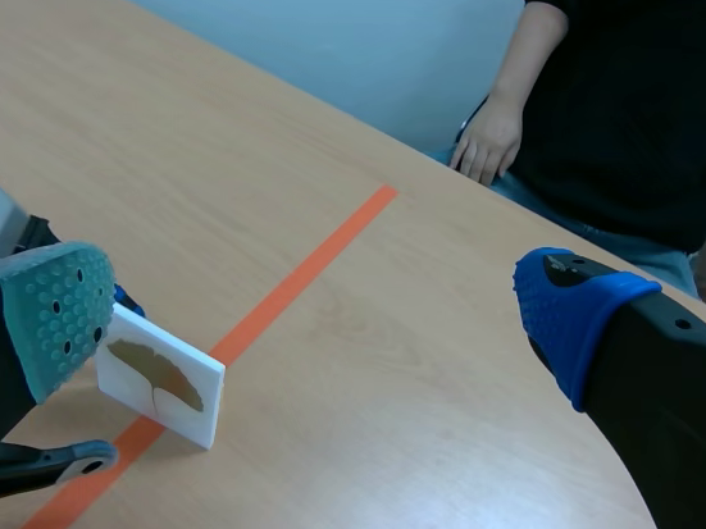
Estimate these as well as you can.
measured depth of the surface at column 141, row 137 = 21.2 inches.
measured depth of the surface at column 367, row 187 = 22.3 inches.
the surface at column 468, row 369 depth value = 16.9 inches.
